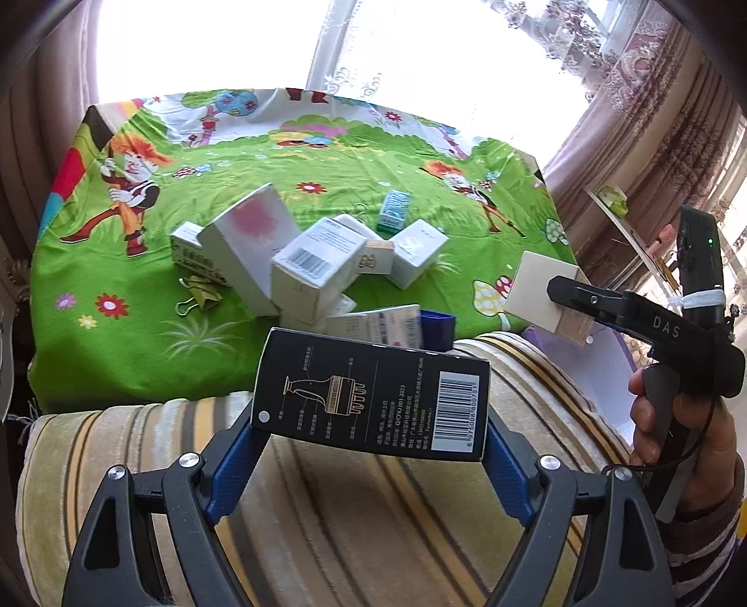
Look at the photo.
Straight-line distance, the black box located at (369, 397) to the striped cushion located at (327, 504): 0.061 m.
The real width of the black box is roughly 0.037 m.
In camera coordinates, the black box has a depth of 0.093 m.
